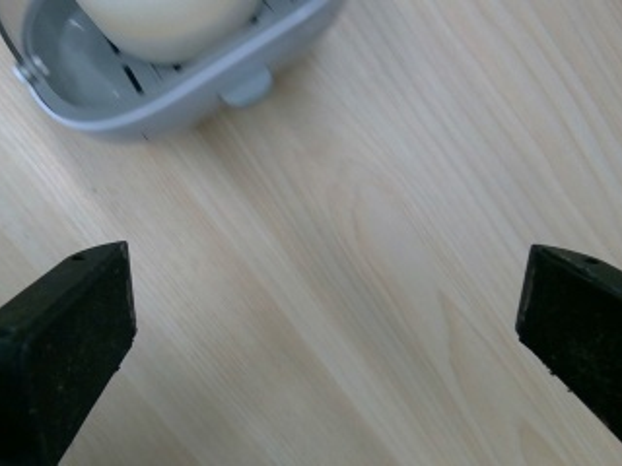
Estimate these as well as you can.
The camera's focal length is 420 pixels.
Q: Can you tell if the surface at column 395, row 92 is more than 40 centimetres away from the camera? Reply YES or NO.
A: NO.
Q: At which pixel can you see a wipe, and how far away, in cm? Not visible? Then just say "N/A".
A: N/A
